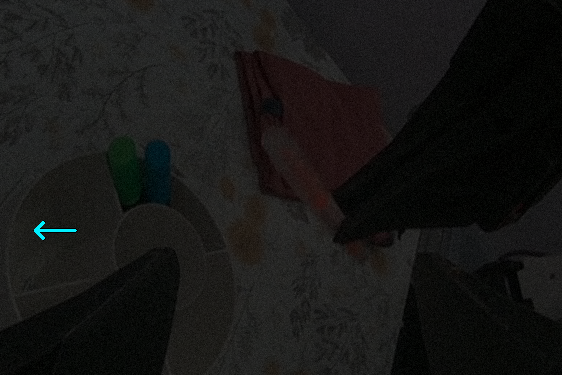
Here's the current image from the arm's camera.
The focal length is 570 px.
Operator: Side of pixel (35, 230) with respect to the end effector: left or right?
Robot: Horizontally, pixel (35, 230) is offset from the gripper to the left.
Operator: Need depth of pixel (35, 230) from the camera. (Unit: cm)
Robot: The distance between the lens and pixel (35, 230) is 35.9 cm.
